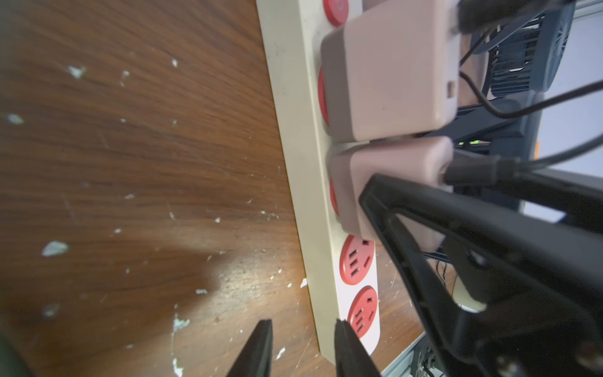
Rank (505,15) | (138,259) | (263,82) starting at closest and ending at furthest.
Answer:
1. (505,15)
2. (138,259)
3. (263,82)

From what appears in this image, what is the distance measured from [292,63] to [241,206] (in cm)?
7.4

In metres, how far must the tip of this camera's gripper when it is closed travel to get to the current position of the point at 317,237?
0.048

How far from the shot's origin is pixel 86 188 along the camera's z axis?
74 mm

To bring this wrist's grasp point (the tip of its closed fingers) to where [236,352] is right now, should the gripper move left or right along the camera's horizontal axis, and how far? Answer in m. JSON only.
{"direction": "left", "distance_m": 0.037}

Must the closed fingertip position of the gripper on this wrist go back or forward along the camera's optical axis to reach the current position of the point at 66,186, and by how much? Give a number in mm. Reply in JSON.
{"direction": "back", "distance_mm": 24}

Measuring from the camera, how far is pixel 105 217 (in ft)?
0.257

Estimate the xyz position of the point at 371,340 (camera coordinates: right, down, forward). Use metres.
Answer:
(0.055, 0.102, 0.168)

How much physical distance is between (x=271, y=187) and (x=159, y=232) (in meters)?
0.061

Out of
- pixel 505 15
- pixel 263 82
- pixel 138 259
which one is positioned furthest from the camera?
pixel 263 82

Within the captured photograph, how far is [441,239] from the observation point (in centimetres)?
9.3

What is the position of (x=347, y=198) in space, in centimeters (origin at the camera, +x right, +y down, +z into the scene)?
(2.5, -0.2, 11.5)

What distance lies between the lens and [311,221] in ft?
0.430

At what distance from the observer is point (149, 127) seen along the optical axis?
86mm

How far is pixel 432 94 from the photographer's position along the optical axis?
0.256 feet

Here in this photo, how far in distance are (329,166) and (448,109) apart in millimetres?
56

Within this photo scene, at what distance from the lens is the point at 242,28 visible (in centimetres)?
11.0

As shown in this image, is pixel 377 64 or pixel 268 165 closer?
pixel 377 64

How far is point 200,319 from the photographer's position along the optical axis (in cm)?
10.5

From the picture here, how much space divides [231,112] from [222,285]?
8.5 centimetres

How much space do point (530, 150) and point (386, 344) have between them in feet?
0.796

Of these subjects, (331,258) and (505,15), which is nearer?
(505,15)

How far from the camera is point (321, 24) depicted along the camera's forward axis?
0.332ft

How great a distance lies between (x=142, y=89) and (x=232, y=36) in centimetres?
5.2

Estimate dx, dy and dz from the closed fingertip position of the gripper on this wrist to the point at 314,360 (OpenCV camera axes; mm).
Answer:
(11, 69, 77)

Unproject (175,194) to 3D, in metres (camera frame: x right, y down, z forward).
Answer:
(-0.056, -0.003, 0.094)

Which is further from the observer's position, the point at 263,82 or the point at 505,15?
the point at 263,82
